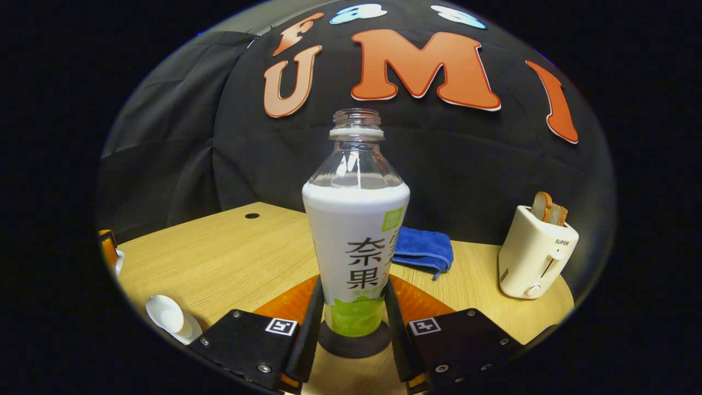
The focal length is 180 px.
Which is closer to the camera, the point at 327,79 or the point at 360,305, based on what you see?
the point at 360,305

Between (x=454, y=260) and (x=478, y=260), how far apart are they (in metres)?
0.068

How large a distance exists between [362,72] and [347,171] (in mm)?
430

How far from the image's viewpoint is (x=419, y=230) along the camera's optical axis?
42.3 centimetres

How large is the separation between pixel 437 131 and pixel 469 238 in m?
0.311

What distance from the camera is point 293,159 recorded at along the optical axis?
512 millimetres

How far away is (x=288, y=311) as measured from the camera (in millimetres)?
84

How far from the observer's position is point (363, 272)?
9.2cm

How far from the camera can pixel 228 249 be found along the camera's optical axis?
332mm

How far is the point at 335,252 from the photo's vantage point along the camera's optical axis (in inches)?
3.47

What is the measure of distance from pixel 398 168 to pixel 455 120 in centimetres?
18.5

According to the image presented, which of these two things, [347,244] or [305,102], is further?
[305,102]

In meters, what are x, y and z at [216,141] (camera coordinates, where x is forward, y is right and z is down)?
(0.668, -0.716, -0.365)

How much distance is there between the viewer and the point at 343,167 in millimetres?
85

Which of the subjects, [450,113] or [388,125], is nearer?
[450,113]

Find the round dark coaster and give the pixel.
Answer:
(354, 341)

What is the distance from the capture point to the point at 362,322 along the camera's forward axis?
11.7 centimetres

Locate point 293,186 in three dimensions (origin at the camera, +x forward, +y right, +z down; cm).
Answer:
(55.2, -19.3, -5.9)
